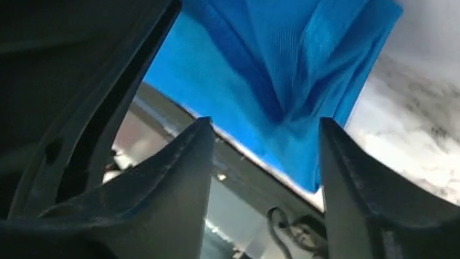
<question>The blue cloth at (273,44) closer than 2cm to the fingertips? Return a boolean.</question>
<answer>False</answer>
